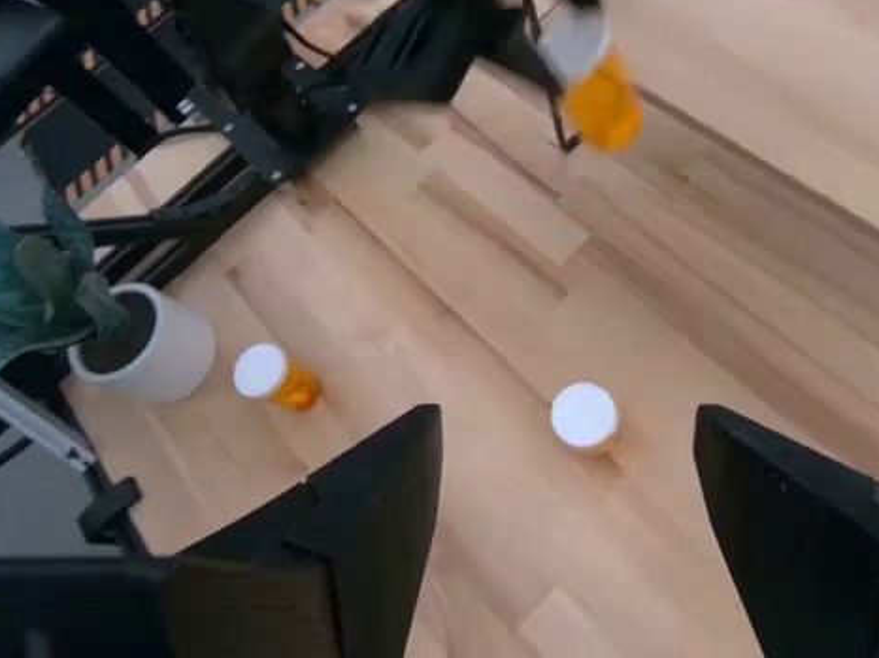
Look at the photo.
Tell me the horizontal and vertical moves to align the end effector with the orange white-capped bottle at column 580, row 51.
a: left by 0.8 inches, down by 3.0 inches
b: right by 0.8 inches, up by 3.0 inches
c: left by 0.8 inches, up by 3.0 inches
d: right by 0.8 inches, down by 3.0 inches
b
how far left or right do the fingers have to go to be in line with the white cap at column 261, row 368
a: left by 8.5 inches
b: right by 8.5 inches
a
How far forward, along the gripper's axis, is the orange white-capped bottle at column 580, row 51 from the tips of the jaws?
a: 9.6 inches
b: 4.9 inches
a
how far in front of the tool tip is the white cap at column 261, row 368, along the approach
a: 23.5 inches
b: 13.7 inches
b
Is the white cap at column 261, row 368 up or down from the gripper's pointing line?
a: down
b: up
a
